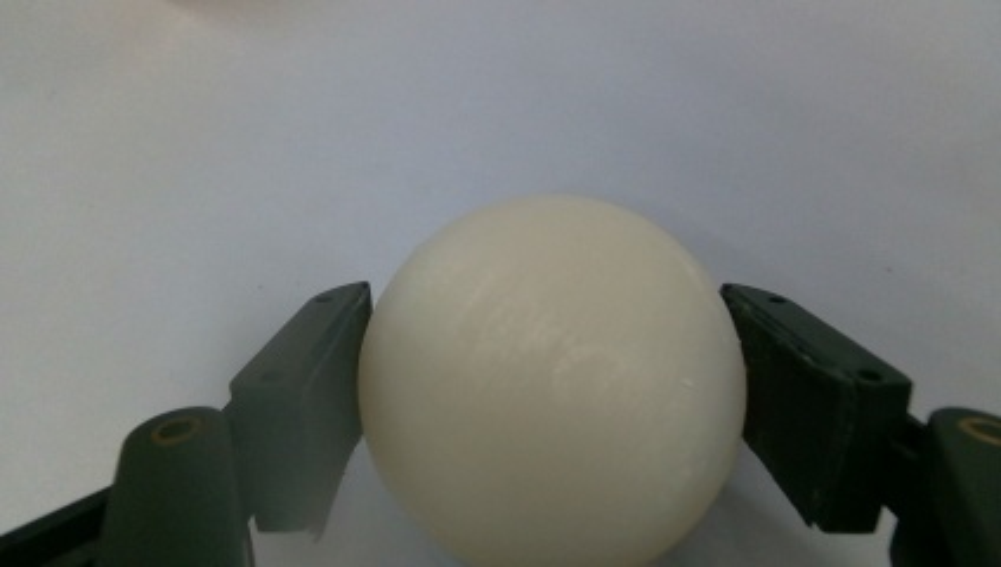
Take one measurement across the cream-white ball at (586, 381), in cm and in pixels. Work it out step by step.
True size ~ 6.1 cm
Opposite edges: (360, 381), (744, 381)
Size in pixels = 744 - 360 = 384 px
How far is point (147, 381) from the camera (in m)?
0.13
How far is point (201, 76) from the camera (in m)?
0.16
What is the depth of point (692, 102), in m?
0.14
